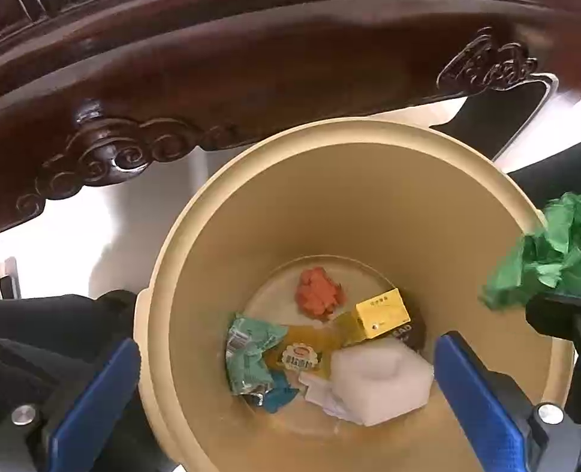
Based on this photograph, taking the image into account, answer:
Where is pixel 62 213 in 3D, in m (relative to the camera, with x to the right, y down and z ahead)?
(-0.346, -0.034, 0.482)

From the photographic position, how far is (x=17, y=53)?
13.0 cm

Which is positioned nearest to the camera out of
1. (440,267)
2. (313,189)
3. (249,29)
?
(249,29)

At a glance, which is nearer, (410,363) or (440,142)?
(440,142)

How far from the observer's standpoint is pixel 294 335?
44.2 centimetres

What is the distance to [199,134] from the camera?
217 millimetres

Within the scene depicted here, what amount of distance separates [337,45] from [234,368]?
326 millimetres

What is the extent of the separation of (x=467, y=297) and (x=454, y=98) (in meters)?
0.194

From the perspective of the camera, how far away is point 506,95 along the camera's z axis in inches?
14.68

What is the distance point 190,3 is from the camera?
0.499ft

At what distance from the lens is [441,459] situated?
0.246 meters

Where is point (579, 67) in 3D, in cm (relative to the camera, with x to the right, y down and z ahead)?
(32.4, -18.7, 28.4)

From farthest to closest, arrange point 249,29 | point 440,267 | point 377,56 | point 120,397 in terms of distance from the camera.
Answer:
point 440,267 → point 377,56 → point 249,29 → point 120,397

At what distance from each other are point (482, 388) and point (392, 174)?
9.10 inches

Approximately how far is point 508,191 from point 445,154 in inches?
2.27

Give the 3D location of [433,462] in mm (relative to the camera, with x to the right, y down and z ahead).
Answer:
(120, 189, 250)

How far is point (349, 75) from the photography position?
0.729 feet

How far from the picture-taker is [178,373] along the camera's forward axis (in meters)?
0.204

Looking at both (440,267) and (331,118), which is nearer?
(331,118)

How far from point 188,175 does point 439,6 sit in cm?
40.7

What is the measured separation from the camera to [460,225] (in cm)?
30.0

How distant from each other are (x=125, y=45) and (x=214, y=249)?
0.153 m

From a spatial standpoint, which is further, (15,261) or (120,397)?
(15,261)
